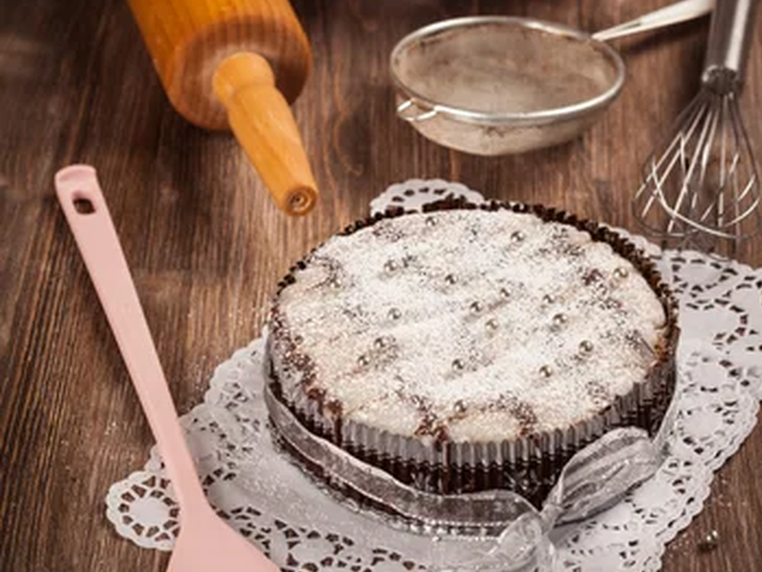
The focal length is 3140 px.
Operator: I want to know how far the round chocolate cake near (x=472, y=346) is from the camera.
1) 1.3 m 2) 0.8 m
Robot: 1) 1.3 m
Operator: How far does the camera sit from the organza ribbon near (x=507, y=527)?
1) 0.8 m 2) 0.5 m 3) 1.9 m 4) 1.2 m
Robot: 4) 1.2 m
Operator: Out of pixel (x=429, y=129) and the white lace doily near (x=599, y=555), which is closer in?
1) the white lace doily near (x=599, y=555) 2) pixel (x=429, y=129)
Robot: 1) the white lace doily near (x=599, y=555)
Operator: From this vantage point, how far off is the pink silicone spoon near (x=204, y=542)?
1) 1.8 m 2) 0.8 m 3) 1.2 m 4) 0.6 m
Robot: 3) 1.2 m
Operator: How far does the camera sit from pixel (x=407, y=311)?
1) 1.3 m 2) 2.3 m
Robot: 1) 1.3 m
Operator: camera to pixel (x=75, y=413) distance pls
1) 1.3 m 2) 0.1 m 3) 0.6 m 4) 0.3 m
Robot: 1) 1.3 m
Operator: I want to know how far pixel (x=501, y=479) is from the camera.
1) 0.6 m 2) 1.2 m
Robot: 2) 1.2 m
